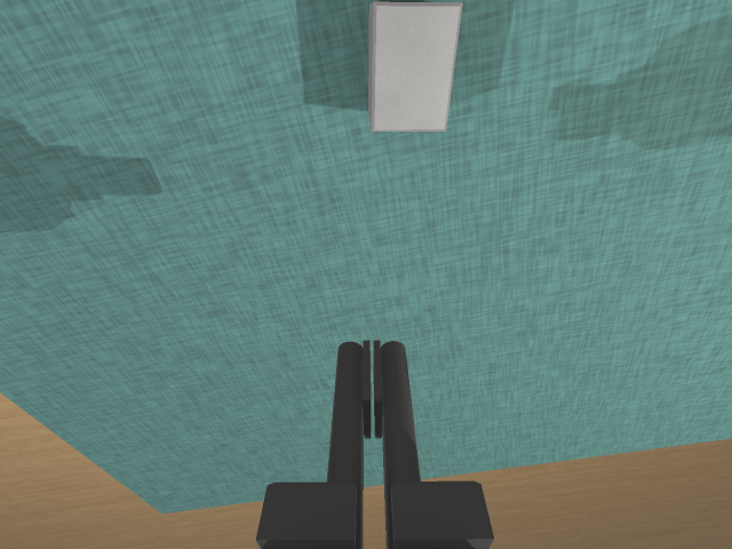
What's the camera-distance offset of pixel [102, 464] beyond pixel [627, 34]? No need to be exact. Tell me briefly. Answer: It's 234 millimetres deeper.
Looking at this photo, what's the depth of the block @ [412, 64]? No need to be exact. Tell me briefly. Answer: 152 millimetres or so.
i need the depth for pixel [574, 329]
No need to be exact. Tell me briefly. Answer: Depth: 313 millimetres.
